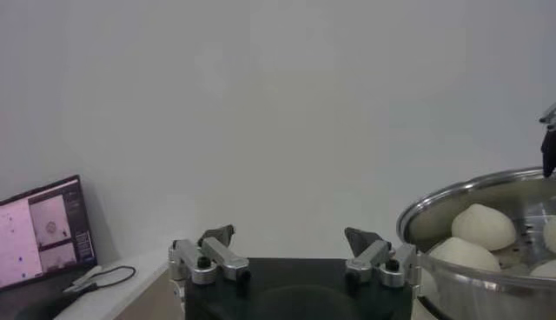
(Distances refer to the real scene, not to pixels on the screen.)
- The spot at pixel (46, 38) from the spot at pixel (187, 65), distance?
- 0.416 m
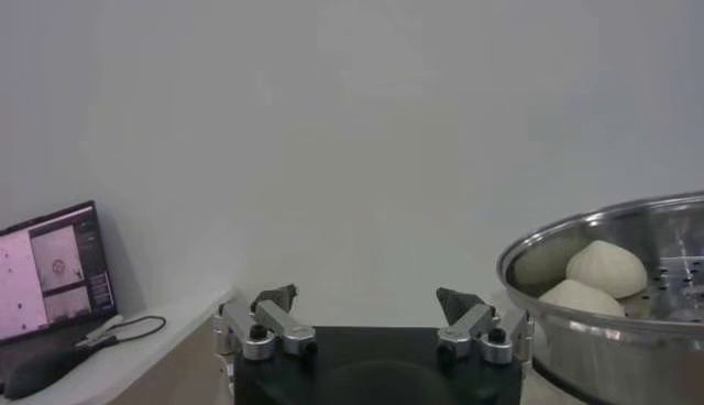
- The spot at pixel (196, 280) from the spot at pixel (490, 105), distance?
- 0.666 m
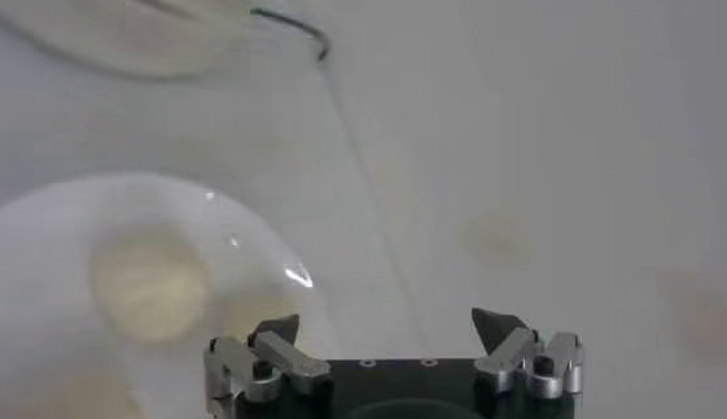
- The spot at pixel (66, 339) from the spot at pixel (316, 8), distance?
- 0.583 m
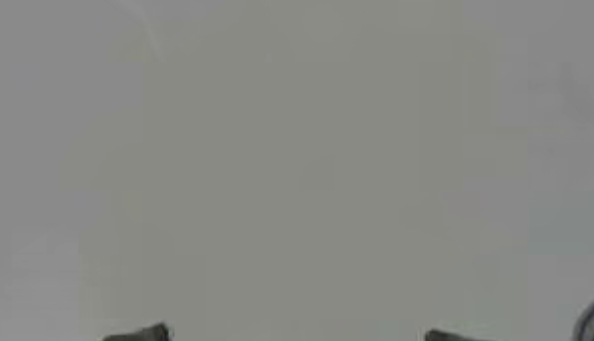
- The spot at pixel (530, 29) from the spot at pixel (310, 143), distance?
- 0.241 m
